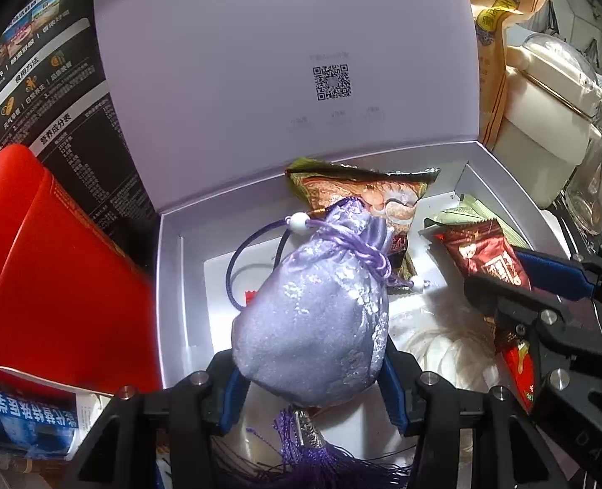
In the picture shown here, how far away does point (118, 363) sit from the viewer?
8.4 centimetres

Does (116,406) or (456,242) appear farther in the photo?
(456,242)

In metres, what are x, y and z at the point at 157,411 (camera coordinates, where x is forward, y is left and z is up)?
(0.060, 0.047, -0.052)

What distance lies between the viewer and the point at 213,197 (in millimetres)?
133

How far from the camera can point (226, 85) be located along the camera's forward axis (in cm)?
10.3

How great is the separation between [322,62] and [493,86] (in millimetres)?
132

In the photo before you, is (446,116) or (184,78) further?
(446,116)

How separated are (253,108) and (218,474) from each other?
0.467ft

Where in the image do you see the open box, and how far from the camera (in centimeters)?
(171,272), 12.1 centimeters

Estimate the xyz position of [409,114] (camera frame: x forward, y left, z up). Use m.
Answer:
(0.128, -0.063, 0.078)

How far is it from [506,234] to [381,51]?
0.447 ft

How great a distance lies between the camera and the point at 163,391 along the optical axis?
6.9cm

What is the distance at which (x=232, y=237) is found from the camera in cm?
16.1

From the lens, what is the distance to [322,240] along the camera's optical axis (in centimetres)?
8.7

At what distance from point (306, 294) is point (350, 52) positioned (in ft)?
0.391

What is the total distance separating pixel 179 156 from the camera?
4.60 inches

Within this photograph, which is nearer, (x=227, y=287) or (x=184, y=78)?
(x=184, y=78)

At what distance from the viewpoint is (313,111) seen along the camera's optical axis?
12.0cm
